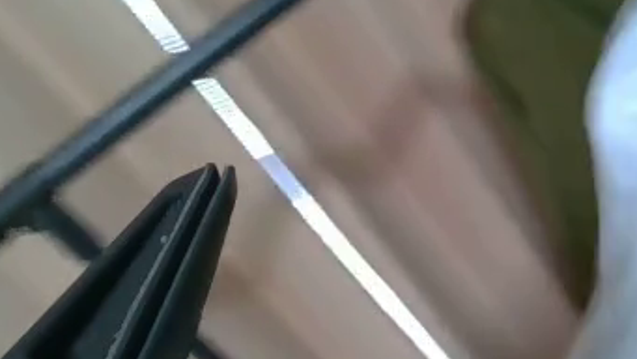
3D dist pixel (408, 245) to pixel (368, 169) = 12 centimetres
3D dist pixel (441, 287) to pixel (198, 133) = 39 centimetres
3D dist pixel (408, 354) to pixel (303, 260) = 23 centimetres
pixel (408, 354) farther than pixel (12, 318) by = 17 centimetres
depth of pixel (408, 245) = 79 centimetres
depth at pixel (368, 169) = 75 centimetres
